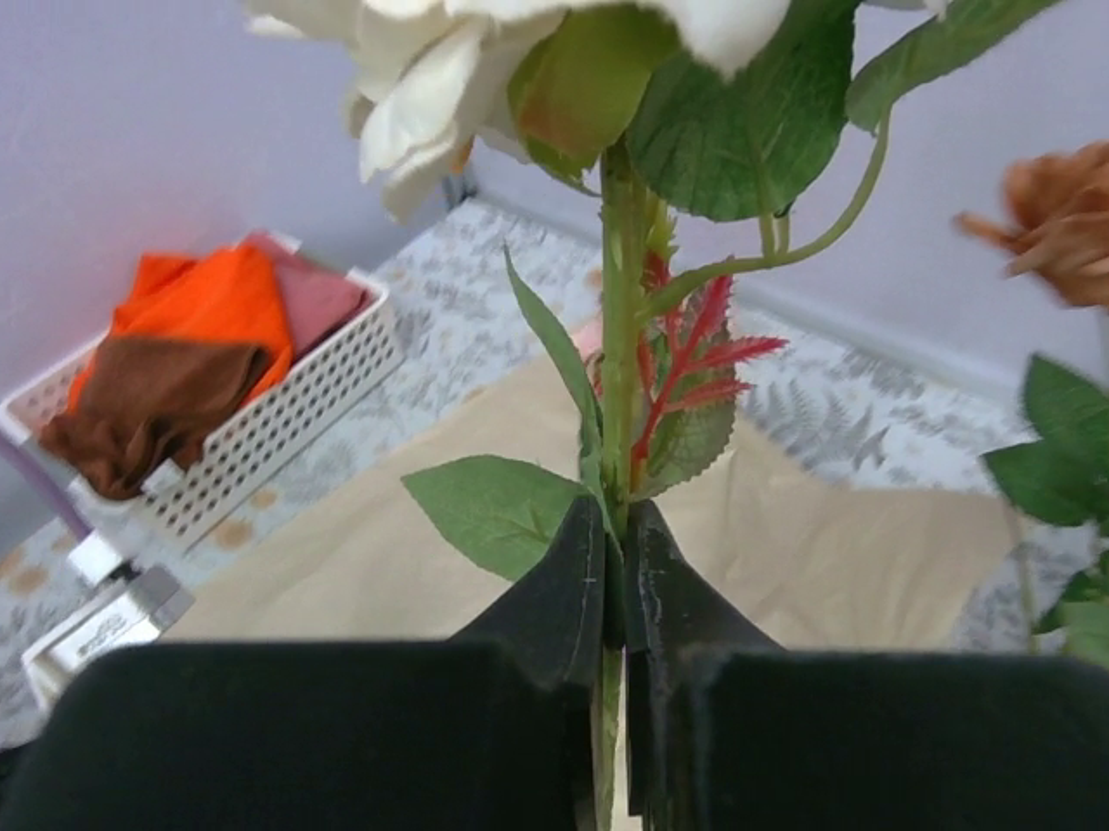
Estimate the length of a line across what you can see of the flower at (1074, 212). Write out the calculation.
Actual size ≈ 3.6 cm
Edges: (1061, 155), (1097, 304)
Size in pixels = √((1097 - 1061)² + (304 - 155)²) = 153 px
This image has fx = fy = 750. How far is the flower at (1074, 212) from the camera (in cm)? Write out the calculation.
Depth = focal length × actual size / size in pixels = 750 × 3.6 / 153 = 17.6 cm
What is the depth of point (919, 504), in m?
0.437
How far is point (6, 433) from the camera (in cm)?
65.3
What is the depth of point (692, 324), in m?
0.125
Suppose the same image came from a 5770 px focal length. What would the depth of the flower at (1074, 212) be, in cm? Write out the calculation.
Depth = focal length × actual size / size in pixels = 5770 × 3.6 / 153 = 135.8 cm
